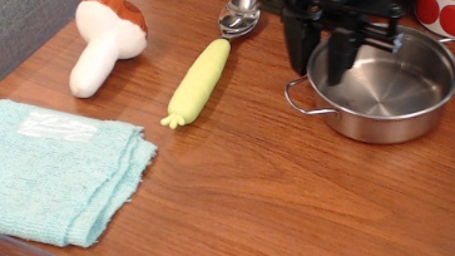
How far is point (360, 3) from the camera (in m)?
0.47
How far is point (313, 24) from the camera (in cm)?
50.2
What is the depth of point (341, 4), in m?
0.47
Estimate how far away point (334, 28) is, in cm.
49.6
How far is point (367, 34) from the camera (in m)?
0.48
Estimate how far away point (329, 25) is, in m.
0.50
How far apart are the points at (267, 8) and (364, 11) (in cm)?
7.6
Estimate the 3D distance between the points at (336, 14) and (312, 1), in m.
0.02
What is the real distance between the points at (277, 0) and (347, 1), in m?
0.06
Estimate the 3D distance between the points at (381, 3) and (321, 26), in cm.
4.6
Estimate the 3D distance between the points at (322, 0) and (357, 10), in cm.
2.3
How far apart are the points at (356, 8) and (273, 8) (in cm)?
6.7
